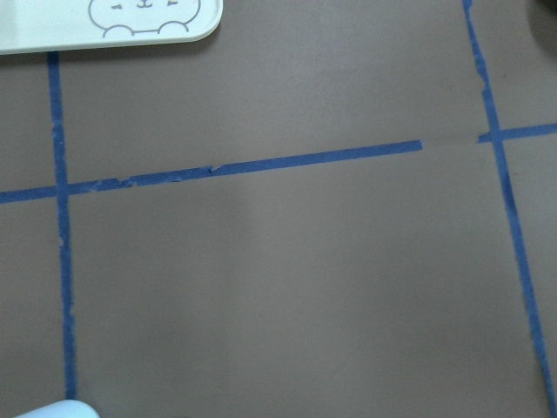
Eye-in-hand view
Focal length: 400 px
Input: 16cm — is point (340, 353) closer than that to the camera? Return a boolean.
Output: False
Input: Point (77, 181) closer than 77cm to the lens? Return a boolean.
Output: True
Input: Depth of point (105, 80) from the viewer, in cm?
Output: About 36.7cm
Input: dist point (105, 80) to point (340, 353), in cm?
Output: About 32.1cm
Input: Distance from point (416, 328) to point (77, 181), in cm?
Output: About 32.2cm
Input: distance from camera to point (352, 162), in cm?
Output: About 36.7cm
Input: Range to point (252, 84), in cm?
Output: About 37.3cm
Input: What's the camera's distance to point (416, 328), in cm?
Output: About 34.8cm
